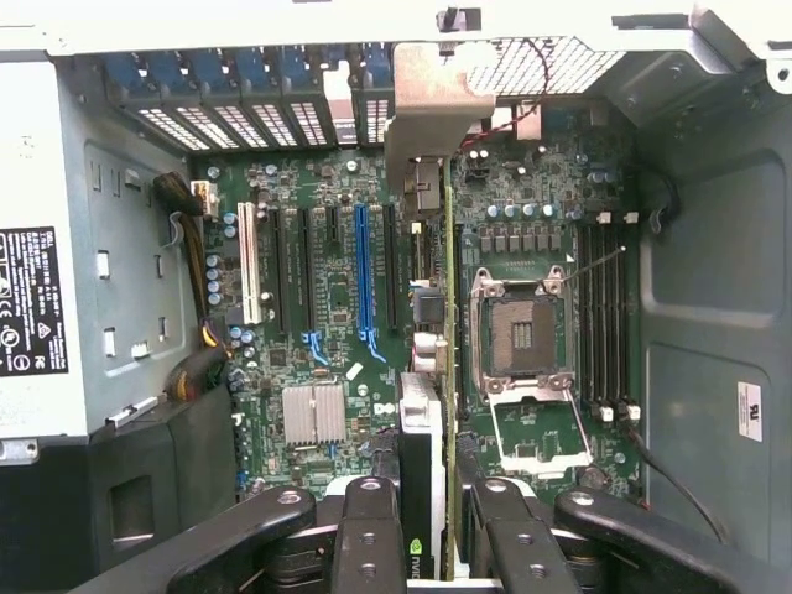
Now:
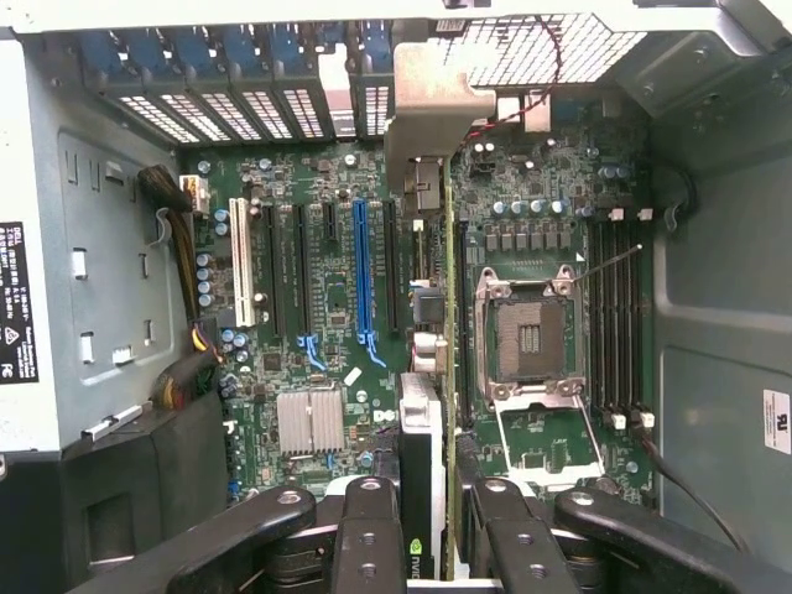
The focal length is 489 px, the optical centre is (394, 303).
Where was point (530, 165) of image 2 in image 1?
[522, 171]
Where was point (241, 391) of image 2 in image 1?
[249, 385]
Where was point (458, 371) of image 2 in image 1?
[457, 370]
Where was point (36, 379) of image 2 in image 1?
[66, 370]
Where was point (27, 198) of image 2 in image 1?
[58, 205]
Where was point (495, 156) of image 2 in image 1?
[489, 162]
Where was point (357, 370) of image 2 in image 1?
[358, 365]
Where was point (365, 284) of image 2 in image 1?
[366, 283]
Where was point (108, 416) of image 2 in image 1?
[128, 405]
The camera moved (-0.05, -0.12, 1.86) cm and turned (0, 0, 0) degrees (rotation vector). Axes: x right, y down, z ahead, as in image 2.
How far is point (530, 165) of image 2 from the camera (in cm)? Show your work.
Same point in image 1: (522, 171)
Lens distortion: small
Corrected for the turn = (522, 171) rotated by (0, 0, 0) degrees = (522, 171)
Disparity in x = 522 - 530 = -8 px, too small to triangulate
Estimated depth ≈ 33.5 cm
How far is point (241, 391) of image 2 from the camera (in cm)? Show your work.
Same point in image 1: (249, 385)
Lens distortion: small
Corrected for the turn = (249, 385) rotated by (0, 0, 0) degrees = (249, 385)
Disparity in x = 249 - 241 = 8 px, too small to triangulate
Estimated depth ≈ 34.3 cm
